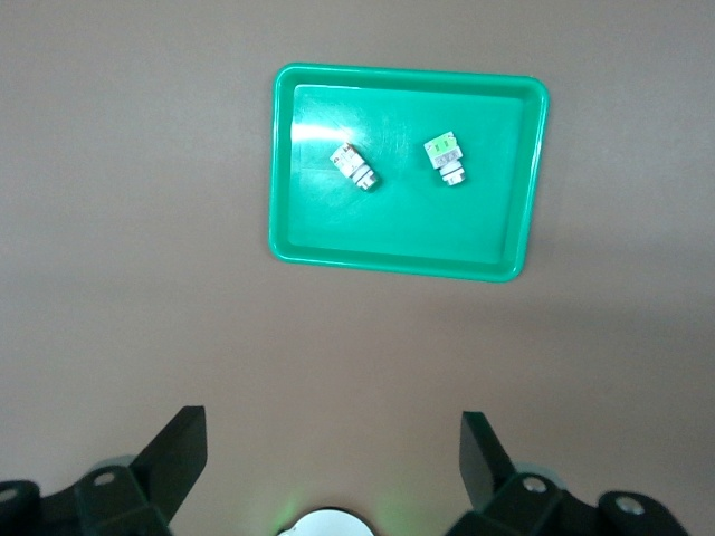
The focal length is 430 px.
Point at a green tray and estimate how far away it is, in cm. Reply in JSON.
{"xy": [416, 223], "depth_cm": 58.3}
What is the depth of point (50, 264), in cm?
64.5
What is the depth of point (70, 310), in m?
0.659
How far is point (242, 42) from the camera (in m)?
0.552
